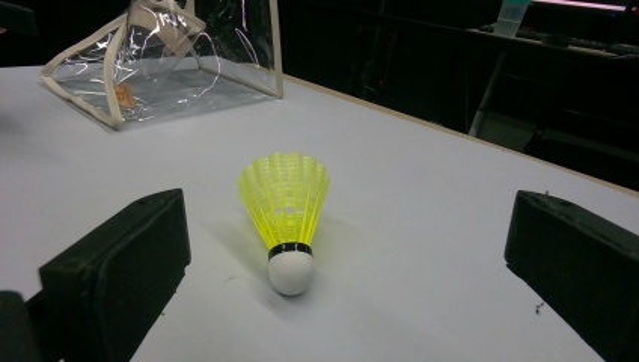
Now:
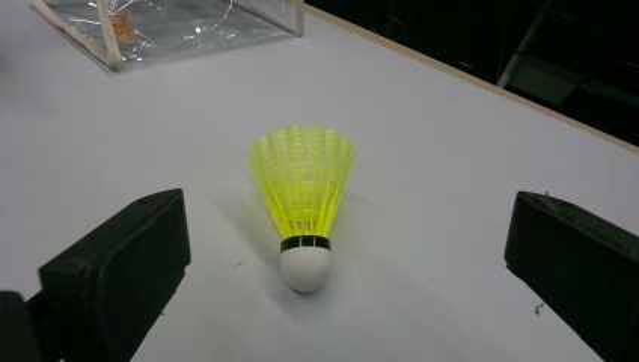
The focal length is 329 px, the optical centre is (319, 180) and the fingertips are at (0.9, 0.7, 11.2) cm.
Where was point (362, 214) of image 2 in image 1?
[342, 234]
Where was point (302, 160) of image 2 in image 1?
[283, 181]
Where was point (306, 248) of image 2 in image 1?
[290, 252]
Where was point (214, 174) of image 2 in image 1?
[206, 207]
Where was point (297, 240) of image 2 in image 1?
[282, 246]
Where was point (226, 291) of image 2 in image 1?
[220, 300]
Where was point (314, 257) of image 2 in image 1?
[297, 260]
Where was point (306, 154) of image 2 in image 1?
[287, 176]
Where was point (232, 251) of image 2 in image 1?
[225, 267]
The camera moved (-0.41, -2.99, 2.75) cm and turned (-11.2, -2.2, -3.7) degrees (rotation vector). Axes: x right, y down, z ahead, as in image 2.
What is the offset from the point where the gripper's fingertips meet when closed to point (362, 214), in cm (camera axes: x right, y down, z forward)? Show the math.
In image 1: (342, 234)
Lens distortion: small
Without the rotation = (342, 234) rotated by (11.2, 2.2, 3.7) degrees = (353, 171)
Shift in y = 171 − 214 = -43 px
Pixels from centre = 171 − 180 = -9 px
Depth = (focal length × move down − pixels from centre × move ahead) / shift = (329 × (-2.99) − (-9) × 2.75) / (-43) = (-983.71 − (-24.75)) / (-43) = -958.96 / (-43) = 22.3 cm
Right of the camera = (x − centre x) × depth / focal length = (362 − 319) × 22.3 / 329 = 2.9 cm
Down from the camera = (y − centre y) × depth / focal length = (214 − 180) × 22.3 / 329 = 2.3 cm
Offset = (right, down, depth) − fingertips = (2.9, 2.3, 22.3) − (0.9, 0.7, 11.2) = (2.0, 1.6, 11.1) cm
Is that point where the fingertips would close? no
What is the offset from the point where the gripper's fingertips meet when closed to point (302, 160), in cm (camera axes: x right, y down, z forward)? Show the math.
In image 1: (283, 181)
Lens distortion: small
Without the rotation = (283, 181) rotated by (11.2, 2.2, 3.7) degrees = (297, 114)
Shift in y = 114 − 160 = -46 px
Pixels from centre = 114 − 180 = -66 px
Depth = (focal length × move down − pixels from centre × move ahead) / shift = (329 × (-2.99) − (-66) × 2.75) / (-46) = (-983.71 − (-181.5)) / (-46) = -802.21 / (-46) = 17.4 cm
Right of the camera = (x − centre x) × depth / focal length = (302 − 319) × 17.4 / 329 = -0.9 cm
Down from the camera = (y − centre y) × depth / focal length = (160 − 180) × 17.4 / 329 = -1.1 cm
Offset = (right, down, depth) − fingertips = (-0.9, -1.1, 17.4) − (0.9, 0.7, 11.2) = (-1.8, -1.8, 6.2) cm
Is that point where the fingertips would close? no
